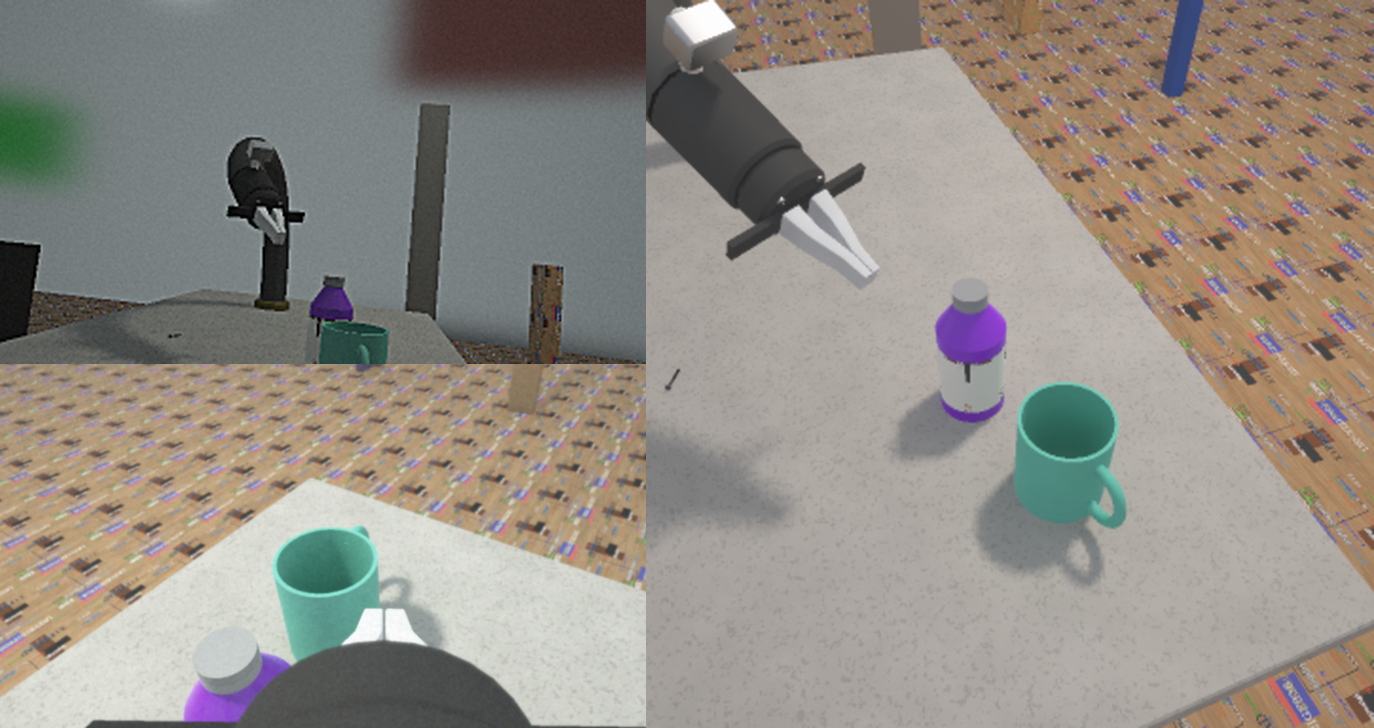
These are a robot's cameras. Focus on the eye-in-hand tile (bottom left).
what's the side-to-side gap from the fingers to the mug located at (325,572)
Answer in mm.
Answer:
Left 51 millimeters
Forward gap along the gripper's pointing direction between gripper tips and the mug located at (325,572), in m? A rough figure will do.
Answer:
0.23 meters
